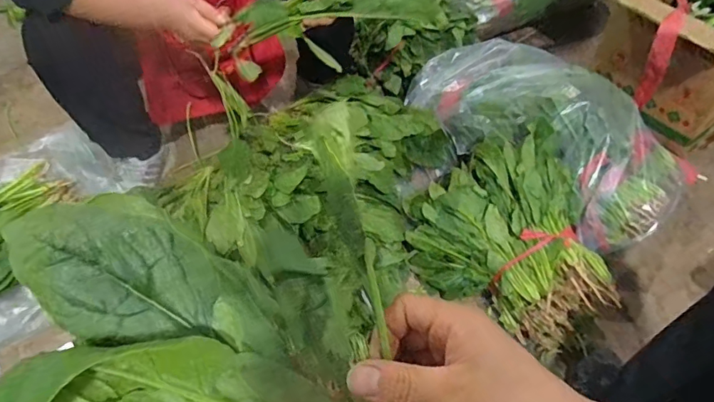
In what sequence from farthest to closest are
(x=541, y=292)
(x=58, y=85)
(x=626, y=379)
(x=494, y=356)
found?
(x=58, y=85)
(x=541, y=292)
(x=626, y=379)
(x=494, y=356)

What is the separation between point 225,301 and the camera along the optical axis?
0.308 m

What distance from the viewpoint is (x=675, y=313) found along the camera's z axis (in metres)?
0.991

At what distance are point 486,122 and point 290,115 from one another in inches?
18.52

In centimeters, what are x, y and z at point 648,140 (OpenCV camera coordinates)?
(59.9, -12.4, 100.6)

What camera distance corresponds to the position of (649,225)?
2.984 feet

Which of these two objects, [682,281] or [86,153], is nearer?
[682,281]

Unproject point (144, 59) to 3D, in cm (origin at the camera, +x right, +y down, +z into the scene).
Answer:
(-44.5, -29.6, 102.3)

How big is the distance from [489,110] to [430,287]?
41.7 centimetres

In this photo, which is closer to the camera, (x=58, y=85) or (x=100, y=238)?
(x=100, y=238)

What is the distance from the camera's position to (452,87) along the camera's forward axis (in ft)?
3.713

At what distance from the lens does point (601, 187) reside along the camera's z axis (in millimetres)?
947

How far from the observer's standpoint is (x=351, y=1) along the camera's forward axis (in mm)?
811

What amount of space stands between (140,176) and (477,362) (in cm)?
105.5

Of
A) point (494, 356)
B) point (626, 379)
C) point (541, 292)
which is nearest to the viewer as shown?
point (494, 356)

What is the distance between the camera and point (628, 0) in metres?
1.074

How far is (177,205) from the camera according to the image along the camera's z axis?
1129 mm

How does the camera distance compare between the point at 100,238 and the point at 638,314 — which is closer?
the point at 100,238

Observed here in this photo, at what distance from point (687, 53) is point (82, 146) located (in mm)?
1391

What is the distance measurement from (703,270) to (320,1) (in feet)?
3.148

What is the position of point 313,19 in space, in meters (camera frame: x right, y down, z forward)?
(-0.075, -0.311, 0.839)

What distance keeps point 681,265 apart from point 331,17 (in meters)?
0.895

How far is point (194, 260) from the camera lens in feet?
1.020
